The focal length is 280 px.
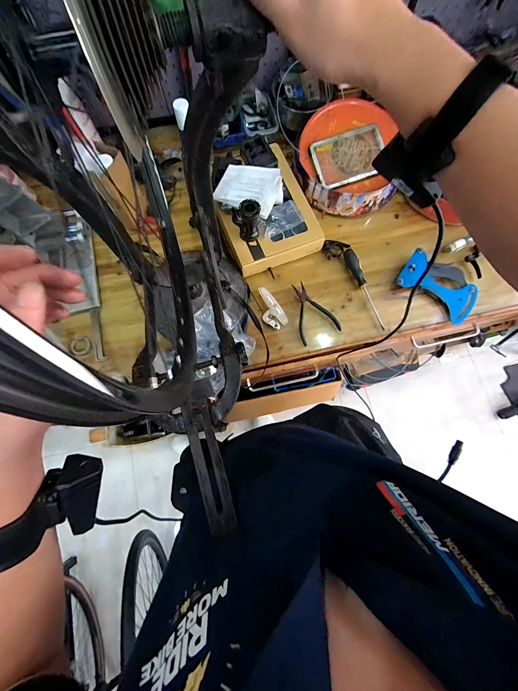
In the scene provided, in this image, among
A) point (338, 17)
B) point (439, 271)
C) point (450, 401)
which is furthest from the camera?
point (450, 401)

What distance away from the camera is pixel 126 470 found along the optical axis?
4.352 ft

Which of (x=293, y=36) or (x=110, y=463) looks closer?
(x=293, y=36)

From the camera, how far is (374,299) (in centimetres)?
75.7

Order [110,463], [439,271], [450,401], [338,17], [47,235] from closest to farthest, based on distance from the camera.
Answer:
[338,17] < [47,235] < [439,271] < [110,463] < [450,401]

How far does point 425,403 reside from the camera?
1.51 meters

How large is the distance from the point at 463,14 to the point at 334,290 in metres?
0.79

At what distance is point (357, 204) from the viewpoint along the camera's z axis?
0.72 meters

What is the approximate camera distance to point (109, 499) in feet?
4.13

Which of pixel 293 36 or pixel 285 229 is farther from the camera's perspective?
pixel 285 229

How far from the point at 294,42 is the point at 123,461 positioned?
4.963 feet

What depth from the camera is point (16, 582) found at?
22.4 centimetres

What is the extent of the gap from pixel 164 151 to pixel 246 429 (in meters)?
1.13

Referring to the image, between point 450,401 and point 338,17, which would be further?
point 450,401

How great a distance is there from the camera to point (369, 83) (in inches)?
8.40

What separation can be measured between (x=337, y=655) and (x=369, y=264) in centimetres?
77.7

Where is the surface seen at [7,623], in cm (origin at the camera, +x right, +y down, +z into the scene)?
(-19.5, 21.6, 21.8)

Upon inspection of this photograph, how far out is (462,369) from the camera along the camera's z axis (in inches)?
60.17

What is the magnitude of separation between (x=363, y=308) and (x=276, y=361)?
263mm

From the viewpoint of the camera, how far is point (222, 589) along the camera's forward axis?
20.5 cm

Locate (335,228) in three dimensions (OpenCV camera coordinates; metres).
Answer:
(0.212, -0.322, 0.776)

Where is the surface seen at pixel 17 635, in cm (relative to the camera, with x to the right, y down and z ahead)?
(-19.1, 23.0, 22.3)

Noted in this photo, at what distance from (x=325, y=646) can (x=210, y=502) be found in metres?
0.16
